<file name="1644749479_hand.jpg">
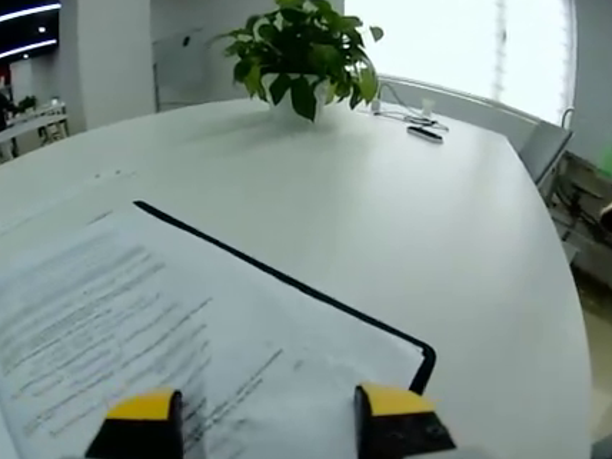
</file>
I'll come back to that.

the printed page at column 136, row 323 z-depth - 0.140 m.
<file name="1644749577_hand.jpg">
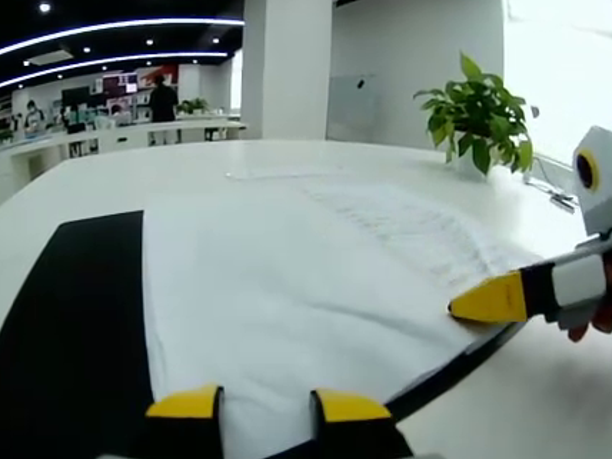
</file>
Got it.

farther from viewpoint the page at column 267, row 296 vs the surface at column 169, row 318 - The page at column 267, row 296.
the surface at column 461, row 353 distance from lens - 0.144 m.
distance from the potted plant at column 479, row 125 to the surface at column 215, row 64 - 6.828 m.
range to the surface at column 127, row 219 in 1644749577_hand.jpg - 0.291 m.
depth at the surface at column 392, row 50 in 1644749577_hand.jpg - 2.802 m.
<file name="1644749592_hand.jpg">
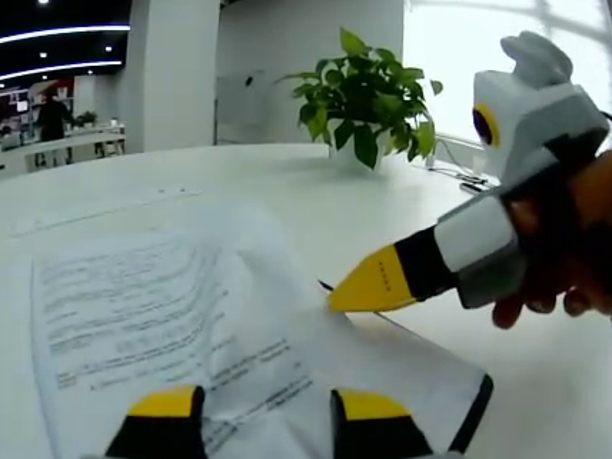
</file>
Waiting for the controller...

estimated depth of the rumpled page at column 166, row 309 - 0.156 m.
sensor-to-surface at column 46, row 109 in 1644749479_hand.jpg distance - 3.083 m.
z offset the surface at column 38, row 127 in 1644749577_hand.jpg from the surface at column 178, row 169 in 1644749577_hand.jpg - 2.943 m.
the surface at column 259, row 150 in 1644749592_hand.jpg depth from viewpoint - 0.996 m.
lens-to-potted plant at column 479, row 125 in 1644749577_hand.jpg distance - 0.716 m.
